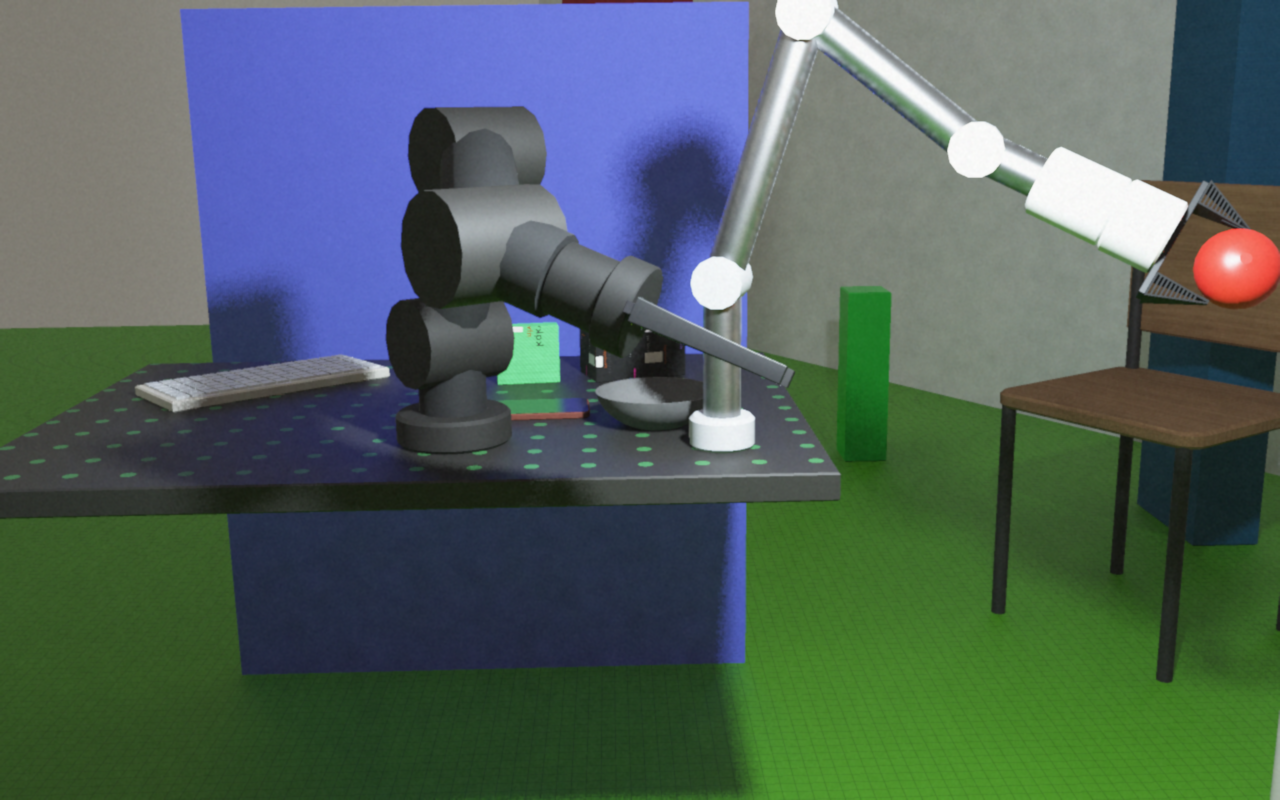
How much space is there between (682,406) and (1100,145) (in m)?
2.849

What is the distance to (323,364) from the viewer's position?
174.7 centimetres

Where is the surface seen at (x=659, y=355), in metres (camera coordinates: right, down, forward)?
(0.026, -0.060, 1.707)

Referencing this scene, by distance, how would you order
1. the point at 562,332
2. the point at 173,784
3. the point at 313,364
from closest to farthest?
the point at 313,364
the point at 173,784
the point at 562,332

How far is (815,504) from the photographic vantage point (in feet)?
10.706

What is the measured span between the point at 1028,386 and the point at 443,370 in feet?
4.996

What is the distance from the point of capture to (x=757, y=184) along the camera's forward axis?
4.170ft

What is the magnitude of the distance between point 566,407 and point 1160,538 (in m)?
1.994

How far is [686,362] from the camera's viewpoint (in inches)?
71.25

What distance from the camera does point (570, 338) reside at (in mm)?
2195

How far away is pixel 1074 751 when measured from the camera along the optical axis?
2005 mm

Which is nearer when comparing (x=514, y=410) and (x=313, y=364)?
(x=514, y=410)

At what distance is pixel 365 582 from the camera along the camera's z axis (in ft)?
7.506

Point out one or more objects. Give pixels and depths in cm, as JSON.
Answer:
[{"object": "keyboard", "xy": [258, 382], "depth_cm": 164.5}]

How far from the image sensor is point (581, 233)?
84.83 inches

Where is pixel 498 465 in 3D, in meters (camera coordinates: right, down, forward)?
(-0.146, 0.068, 1.300)

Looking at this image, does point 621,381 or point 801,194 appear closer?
point 621,381

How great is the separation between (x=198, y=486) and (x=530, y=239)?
472mm
